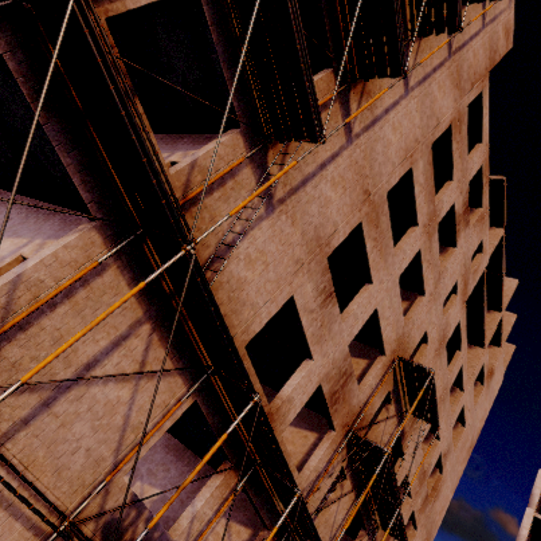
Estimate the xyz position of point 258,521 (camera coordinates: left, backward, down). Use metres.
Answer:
(0.44, -15.28, 8.46)

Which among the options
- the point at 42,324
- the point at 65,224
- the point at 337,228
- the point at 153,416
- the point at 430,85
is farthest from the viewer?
the point at 430,85

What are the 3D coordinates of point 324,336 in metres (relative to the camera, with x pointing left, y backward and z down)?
(-1.75, -14.42, 2.12)

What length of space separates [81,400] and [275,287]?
562cm

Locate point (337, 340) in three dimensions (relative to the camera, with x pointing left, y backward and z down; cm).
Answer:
(-230, -1518, 236)

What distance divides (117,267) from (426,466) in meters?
25.2

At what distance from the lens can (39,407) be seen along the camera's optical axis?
7555 millimetres

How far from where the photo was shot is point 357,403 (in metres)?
17.5

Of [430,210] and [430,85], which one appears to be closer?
[430,85]

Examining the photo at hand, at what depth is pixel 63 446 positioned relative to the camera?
8099mm

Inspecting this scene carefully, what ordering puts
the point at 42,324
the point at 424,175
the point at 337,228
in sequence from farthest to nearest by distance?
the point at 424,175 → the point at 337,228 → the point at 42,324

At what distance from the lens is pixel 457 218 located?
21.9m

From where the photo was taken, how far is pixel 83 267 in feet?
24.8

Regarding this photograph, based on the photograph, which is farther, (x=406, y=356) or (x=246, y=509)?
(x=406, y=356)

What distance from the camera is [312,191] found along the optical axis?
39.9 ft

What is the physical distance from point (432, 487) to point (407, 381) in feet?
46.4

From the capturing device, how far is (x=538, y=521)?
40564 mm

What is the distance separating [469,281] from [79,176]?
78.1 feet

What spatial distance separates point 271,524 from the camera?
1447cm

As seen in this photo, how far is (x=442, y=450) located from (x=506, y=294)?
1454 centimetres

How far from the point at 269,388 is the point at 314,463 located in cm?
425

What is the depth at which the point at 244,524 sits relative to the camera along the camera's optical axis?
1532 cm
